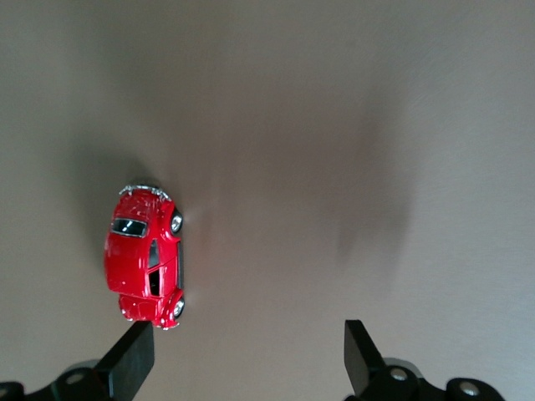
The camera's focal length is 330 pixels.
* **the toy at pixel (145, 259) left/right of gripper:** Left
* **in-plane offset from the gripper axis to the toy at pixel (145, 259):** 2.9 inches to the left, 0.8 inches up
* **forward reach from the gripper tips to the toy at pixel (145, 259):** 2.1 inches
